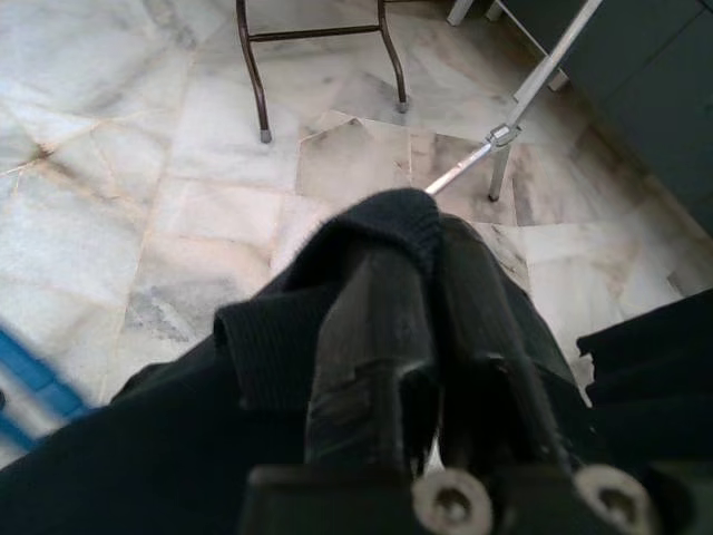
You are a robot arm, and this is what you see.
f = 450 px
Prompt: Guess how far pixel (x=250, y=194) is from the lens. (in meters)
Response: ~0.965 meters

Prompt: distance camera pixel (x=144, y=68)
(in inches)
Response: ~41.0 inches

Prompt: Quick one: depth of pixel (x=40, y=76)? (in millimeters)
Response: ~946 millimeters

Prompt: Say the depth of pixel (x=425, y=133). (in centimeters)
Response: ~124.4 centimeters

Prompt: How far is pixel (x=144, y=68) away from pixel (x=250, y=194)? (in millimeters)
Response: ~413 millimeters

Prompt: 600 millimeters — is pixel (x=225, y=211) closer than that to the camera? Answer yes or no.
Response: no

